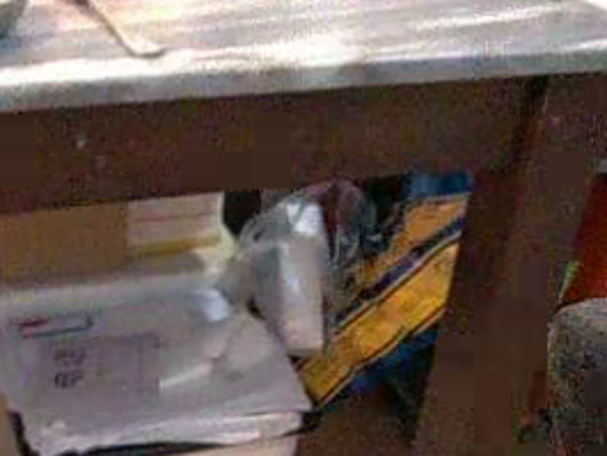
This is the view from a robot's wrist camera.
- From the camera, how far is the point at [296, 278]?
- ~114.0 cm
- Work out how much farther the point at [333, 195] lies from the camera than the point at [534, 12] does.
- ~45.2 cm
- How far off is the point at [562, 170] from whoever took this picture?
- ~71.8 cm
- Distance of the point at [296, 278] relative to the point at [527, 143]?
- ~49.0 cm
